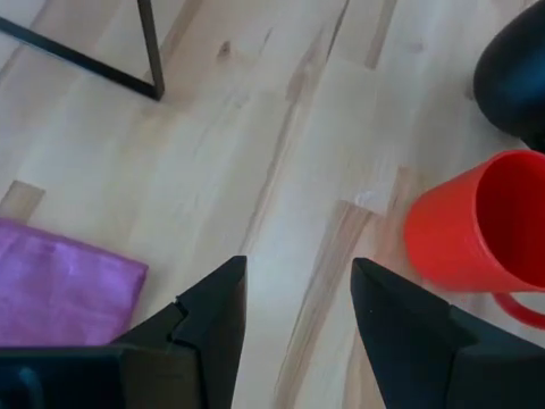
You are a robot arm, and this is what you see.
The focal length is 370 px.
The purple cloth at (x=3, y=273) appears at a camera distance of 22.9 centimetres.
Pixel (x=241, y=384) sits 24.9 centimetres from the camera.
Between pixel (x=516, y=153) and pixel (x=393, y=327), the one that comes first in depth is pixel (x=393, y=327).
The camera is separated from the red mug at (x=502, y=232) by 28.2 centimetres.
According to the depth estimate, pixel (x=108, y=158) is 26.9 centimetres from the camera.
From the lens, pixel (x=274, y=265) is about 27.3 centimetres away.
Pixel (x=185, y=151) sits 28.1 centimetres from the camera.
